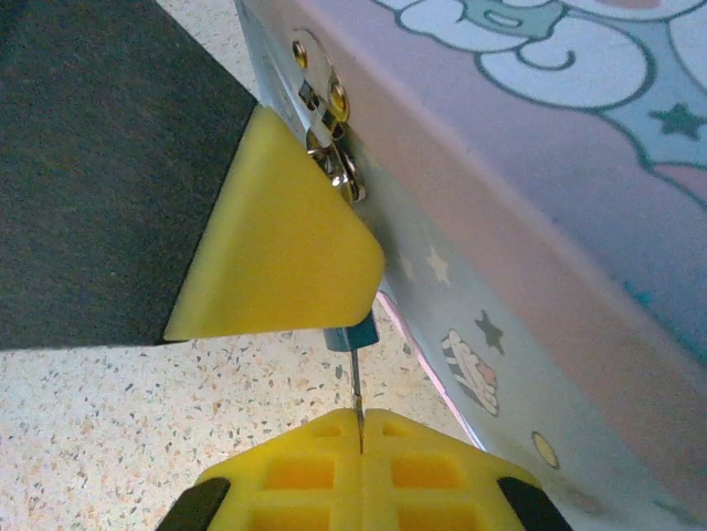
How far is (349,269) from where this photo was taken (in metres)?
0.077

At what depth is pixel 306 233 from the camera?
0.219 feet

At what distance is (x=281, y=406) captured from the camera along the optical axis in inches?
6.33

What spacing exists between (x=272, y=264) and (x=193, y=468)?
0.133 metres

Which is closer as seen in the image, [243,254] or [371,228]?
[243,254]

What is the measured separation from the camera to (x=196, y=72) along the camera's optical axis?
2.17 inches

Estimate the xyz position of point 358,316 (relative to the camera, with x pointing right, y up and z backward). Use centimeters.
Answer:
(0.1, -0.9, -8.1)

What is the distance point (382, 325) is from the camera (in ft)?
0.528

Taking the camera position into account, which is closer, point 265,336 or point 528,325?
point 528,325

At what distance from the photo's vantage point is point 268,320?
0.065 meters

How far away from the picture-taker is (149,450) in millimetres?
171

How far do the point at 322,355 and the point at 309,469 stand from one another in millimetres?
91

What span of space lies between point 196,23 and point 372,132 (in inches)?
11.40

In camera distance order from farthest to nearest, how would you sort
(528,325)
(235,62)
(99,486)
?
(235,62) → (99,486) → (528,325)

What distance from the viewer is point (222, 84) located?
0.185ft

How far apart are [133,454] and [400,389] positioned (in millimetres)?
113

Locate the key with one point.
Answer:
(358, 389)

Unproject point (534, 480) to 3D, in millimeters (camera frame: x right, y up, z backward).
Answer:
(27, -31, -64)
